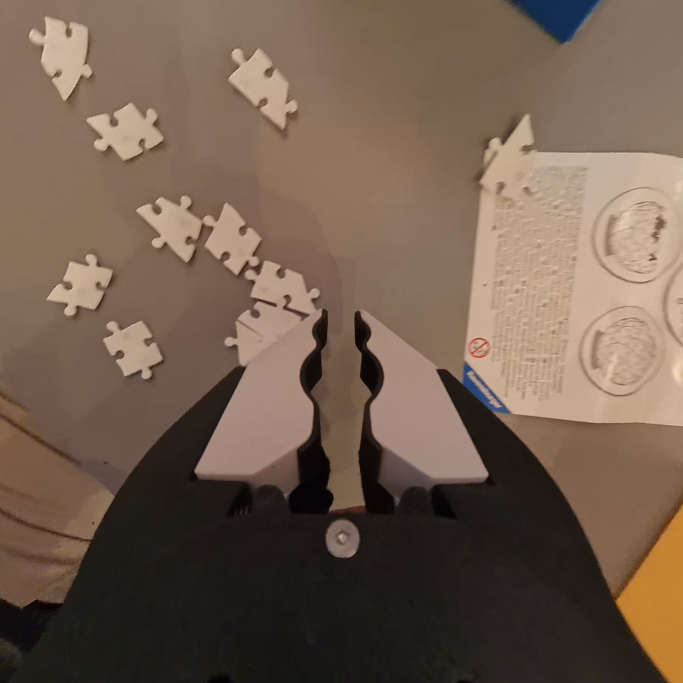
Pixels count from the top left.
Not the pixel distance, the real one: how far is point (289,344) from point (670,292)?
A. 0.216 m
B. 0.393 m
A
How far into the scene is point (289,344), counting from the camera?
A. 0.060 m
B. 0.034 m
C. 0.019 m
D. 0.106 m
D
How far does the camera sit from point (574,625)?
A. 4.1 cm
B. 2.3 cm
A
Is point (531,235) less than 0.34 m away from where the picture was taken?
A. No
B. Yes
B
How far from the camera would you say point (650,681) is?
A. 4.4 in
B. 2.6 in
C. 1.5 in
C
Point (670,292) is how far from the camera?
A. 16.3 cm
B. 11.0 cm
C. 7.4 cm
A
